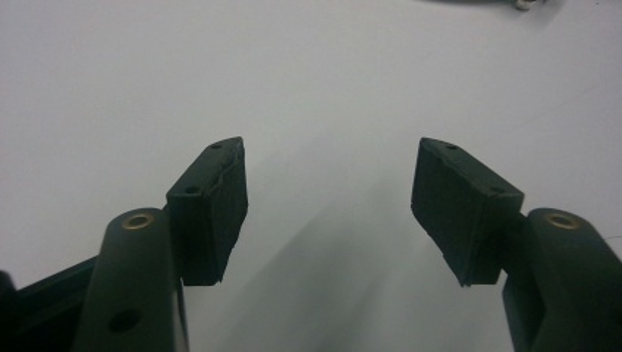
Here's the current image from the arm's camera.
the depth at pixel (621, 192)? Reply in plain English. Roughly 13.2cm.
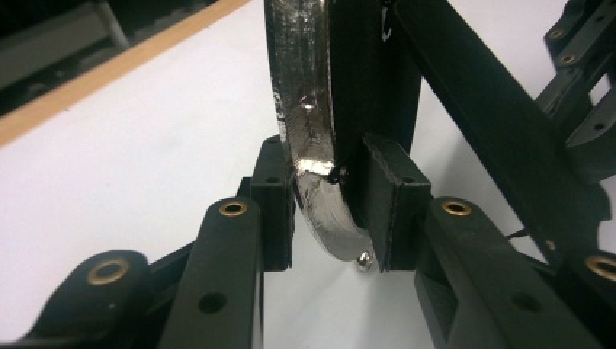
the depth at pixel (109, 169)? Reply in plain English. Roughly 24.5cm.
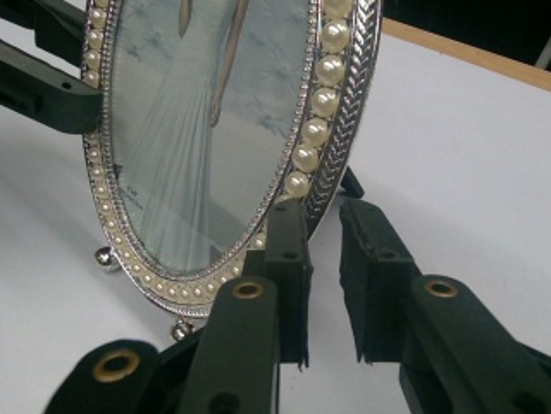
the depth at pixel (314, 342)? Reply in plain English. Roughly 15.9cm.
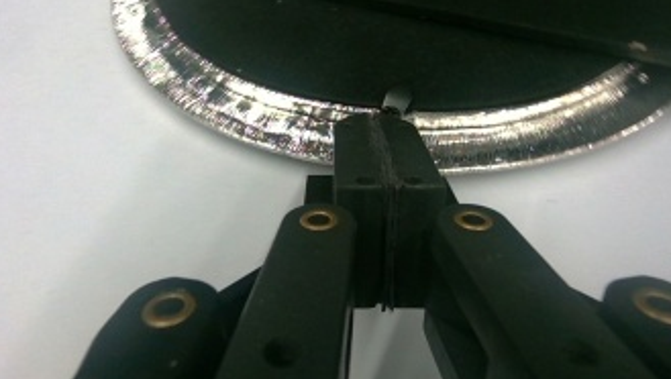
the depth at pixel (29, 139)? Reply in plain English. Roughly 12.9cm.
